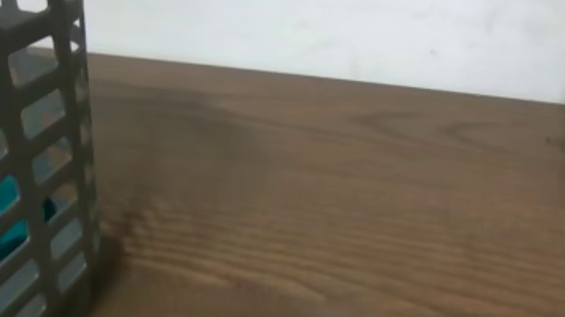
Guess how far the spot at (286,181) is from the lens.
A: 428 mm
B: 208 mm
C: 101 mm
A
How far back from the lens is the spot at (461,259)?
A: 163 mm
B: 348 mm
C: 744 mm
B
How much distance separates the camera from the spot at (299,129)?
A: 959 mm
B: 1830 mm
C: 503 mm
D: 264 mm
C
Compute the depth of the spot at (410,42) in camera coordinates.
A: 292 mm
B: 2172 mm
C: 570 mm
D: 1112 mm
C
How far away from the viewer does the spot at (448,308) sit?
A: 628 mm
B: 153 mm
C: 310 mm
D: 76 mm
C
